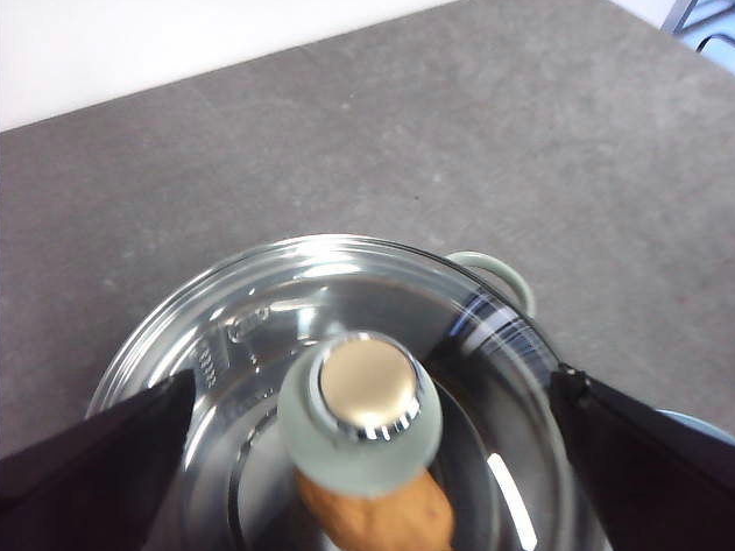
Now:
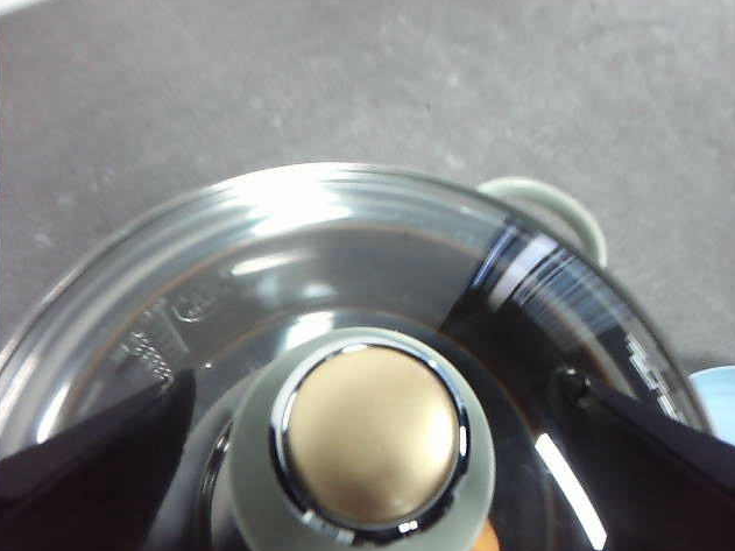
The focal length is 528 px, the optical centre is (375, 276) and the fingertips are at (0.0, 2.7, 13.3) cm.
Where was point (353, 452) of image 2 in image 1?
[358, 391]
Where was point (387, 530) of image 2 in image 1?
[375, 434]
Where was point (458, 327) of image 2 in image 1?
[436, 366]
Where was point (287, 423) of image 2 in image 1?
[321, 374]
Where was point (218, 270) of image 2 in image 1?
[260, 305]
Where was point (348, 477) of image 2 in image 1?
[355, 403]
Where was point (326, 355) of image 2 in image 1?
[343, 341]
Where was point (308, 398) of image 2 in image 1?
[332, 362]
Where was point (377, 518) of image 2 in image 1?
[368, 423]
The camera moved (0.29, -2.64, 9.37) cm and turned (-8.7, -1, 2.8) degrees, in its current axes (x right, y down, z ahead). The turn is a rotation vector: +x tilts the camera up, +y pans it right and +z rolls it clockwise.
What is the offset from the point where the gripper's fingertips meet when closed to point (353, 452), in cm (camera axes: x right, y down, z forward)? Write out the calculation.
Match in image 1: (358, 391)
Lens distortion: small
Corrected for the turn = (358, 391) rotated by (8.7, 1, -2.8) degrees = (371, 310)
Parallax in y = 310 - 452 = -142 px
Pixels from centre = 310 - 276 = 34 px
Depth = (focal length * move down - pixels from centre * move ahead) / parallax = (528 * (-2.64) - 34 * 9.37) / (-142) = (-1393.92 - 318.58) / (-142) = -1712.5 / (-142) = 12.1 cm
Right of the camera = (x - centre x) * depth / focal length = (353 - 375) * 12.1 / 528 = -0.5 cm
Down from the camera = (y - centre y) * depth / focal length = (452 - 276) * 12.1 / 528 = 4.0 cm
Offset = (right, down, depth) - fingertips = (-0.5, 4.0, 12.1) - (0.0, 2.7, 13.3) = (-0.5, 1.3, -1.2) cm
Between the fingers? yes
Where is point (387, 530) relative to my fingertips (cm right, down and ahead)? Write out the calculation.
Match in image 1: (375, 434)
Lens distortion: small
Corrected for the turn = (375, 434) rotated by (8.7, 1, -2.8) degrees = (390, 349)
Parallax in y = 349 - 530 = -181 px
Pixels from centre = 349 - 276 = 73 px
Depth = (focal length * move down - pixels from centre * move ahead) / parallax = (528 * (-2.64) - 73 * 9.37) / (-181) = (-1393.92 - 684.01) / (-181) = -2077.93 / (-181) = 11.5 cm
Right of the camera = (x - centre x) * depth / focal length = (387 - 375) * 11.5 / 528 = 0.3 cm
Down from the camera = (y - centre y) * depth / focal length = (530 - 276) * 11.5 / 528 = 5.5 cm
Offset = (right, down, depth) - fingertips = (0.3, 5.5, 11.5) - (0.0, 2.7, 13.3) = (0.3, 2.8, -1.8) cm
Between the fingers? no
